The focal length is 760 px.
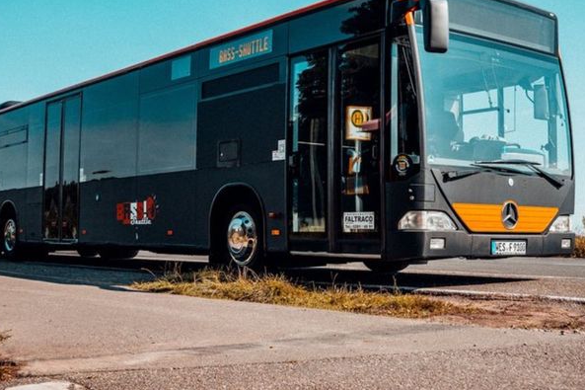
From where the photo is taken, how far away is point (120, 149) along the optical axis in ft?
42.8

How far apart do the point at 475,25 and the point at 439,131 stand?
1525mm

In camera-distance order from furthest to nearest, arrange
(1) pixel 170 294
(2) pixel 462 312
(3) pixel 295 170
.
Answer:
(3) pixel 295 170, (1) pixel 170 294, (2) pixel 462 312

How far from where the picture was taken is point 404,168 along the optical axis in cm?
812

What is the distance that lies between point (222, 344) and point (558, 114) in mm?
6152

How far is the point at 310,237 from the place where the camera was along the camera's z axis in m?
9.23

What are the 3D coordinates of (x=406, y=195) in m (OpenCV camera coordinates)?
(1.22, 0.01, 8.07)

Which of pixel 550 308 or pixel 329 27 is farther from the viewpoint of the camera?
pixel 329 27

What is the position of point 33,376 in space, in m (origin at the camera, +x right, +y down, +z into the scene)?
(-1.28, 0.89, 3.73)

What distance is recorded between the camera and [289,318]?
609cm

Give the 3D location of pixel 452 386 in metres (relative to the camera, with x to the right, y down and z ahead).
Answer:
(0.74, 0.88, 3.50)

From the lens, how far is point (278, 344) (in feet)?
15.9

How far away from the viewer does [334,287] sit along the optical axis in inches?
311

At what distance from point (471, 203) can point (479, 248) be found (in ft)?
1.66

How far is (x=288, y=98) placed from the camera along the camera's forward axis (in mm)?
9729

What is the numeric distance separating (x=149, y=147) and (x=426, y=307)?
693 cm

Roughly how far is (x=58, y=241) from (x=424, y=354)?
38.7ft

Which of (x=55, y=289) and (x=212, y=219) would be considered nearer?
(x=55, y=289)

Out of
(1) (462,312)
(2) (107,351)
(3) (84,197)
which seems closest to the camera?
(2) (107,351)

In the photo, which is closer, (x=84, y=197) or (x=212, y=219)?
(x=212, y=219)

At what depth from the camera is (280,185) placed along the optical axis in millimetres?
9632

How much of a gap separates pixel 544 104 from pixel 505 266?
4.20m

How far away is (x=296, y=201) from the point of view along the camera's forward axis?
9.44 metres
